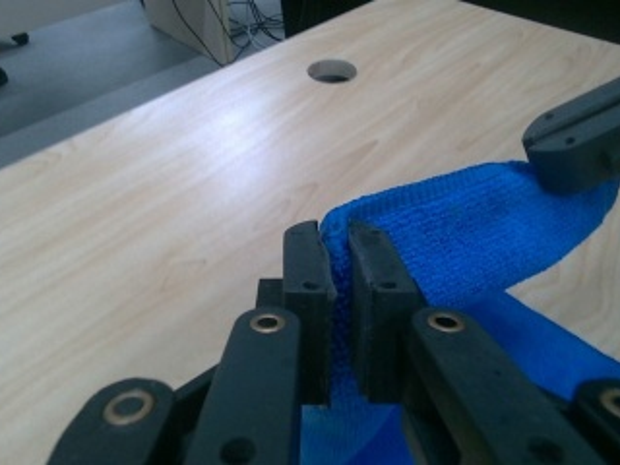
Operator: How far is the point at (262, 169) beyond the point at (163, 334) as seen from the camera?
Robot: 3.7 inches.
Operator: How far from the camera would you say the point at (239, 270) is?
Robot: 10.0 inches.
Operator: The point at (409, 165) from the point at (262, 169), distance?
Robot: 4.4 inches.
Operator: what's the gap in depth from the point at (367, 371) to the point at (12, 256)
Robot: 7.0 inches.
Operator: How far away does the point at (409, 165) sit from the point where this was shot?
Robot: 12.7 inches.
